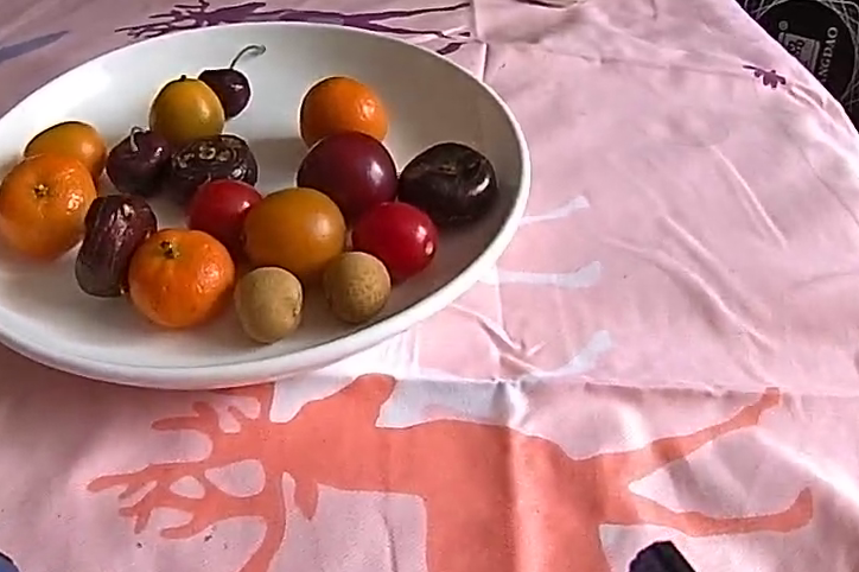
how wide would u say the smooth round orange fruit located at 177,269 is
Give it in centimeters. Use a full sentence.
Side to side, the width of the smooth round orange fruit located at 177,269 is about 3.9 cm.
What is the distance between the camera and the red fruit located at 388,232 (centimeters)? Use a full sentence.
The red fruit located at 388,232 lies at roughly 26.4 cm from the camera.
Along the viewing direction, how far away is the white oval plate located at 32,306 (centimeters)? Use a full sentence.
In this image, the depth of the white oval plate located at 32,306 is roughly 27.4 cm.
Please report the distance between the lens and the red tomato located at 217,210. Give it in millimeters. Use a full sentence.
From where the picture was taken, the red tomato located at 217,210 is about 277 mm away.
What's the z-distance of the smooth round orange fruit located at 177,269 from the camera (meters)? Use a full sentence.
The range from the camera to the smooth round orange fruit located at 177,269 is 0.251 m.
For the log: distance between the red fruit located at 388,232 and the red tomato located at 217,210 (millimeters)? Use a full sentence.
Going straight from the red fruit located at 388,232 to the red tomato located at 217,210 covers 67 mm.
